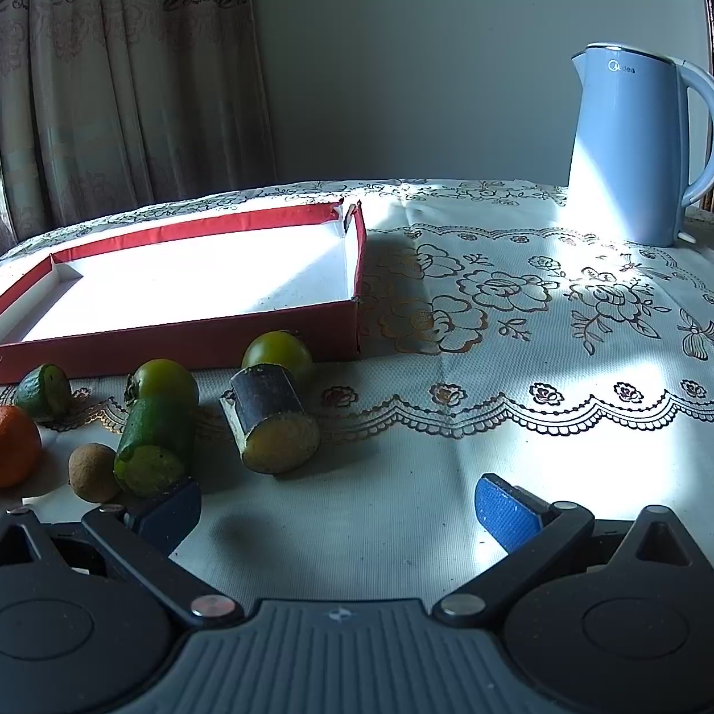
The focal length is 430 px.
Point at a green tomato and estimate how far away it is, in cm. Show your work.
Location: (274, 347)
Opposite edges: (249, 345), (313, 362)
Apparent size = √((313 - 249)² + (362 - 345)²) = 66 px
True size ≈ 3.2 cm
Distance from the camera = focal length · true size / apparent size = 430 · 3.2 / 66 = 20.8 cm
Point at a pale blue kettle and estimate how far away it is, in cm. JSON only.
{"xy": [631, 191], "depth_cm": 35.4}
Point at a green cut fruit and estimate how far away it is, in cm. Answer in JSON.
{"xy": [44, 393], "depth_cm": 19.5}
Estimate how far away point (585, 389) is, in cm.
20.0
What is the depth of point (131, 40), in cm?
65.4
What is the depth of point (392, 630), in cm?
5.1
